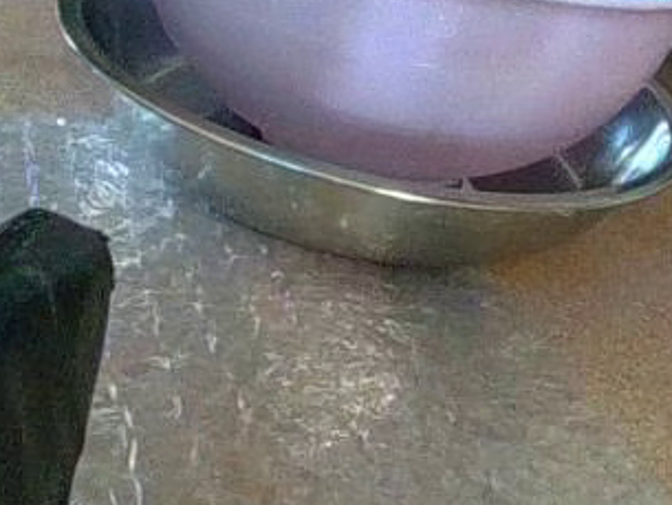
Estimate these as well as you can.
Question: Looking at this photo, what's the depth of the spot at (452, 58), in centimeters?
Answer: approximately 17.4cm

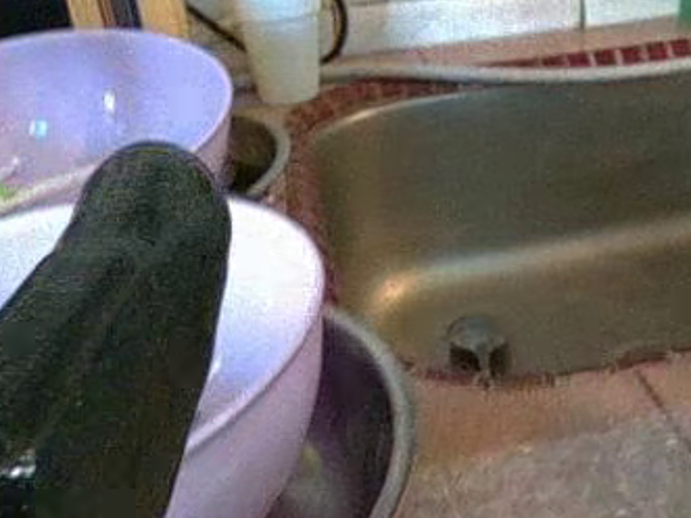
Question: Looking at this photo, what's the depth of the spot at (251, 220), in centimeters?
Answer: approximately 23.7cm

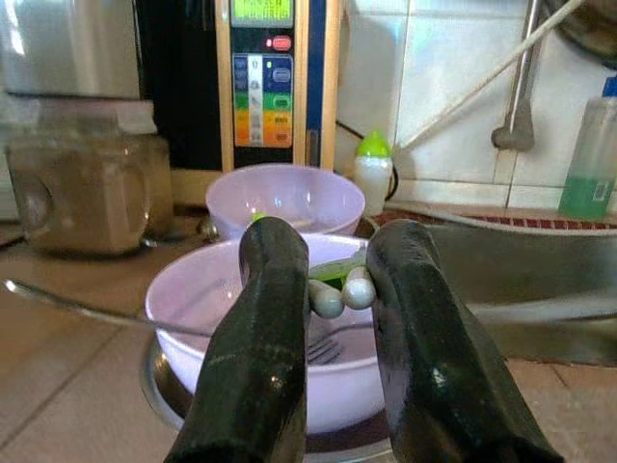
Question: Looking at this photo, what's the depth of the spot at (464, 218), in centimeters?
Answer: approximately 55.5cm

